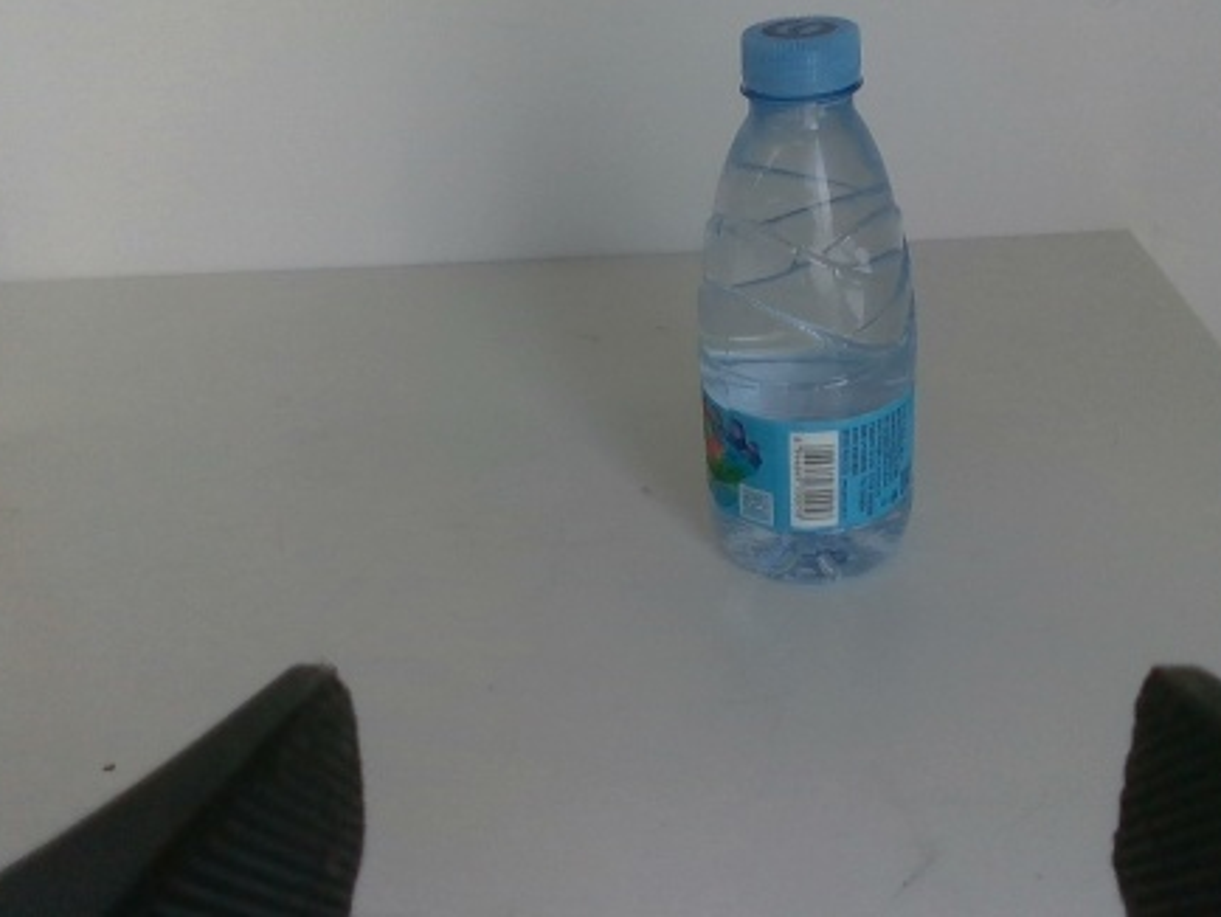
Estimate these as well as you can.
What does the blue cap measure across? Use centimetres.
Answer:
3.0 cm.
